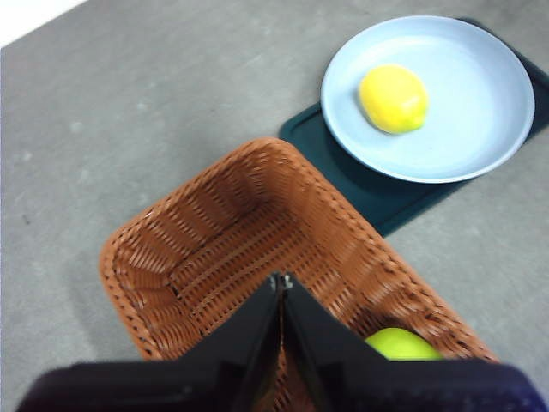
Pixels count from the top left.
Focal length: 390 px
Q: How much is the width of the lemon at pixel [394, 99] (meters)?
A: about 0.069 meters
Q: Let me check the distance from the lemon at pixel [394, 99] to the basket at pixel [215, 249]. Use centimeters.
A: about 22.6 centimeters
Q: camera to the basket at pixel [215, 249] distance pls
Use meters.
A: about 0.380 meters
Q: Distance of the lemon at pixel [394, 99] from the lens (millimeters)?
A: about 377 millimeters
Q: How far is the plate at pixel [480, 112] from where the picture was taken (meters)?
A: about 0.409 meters
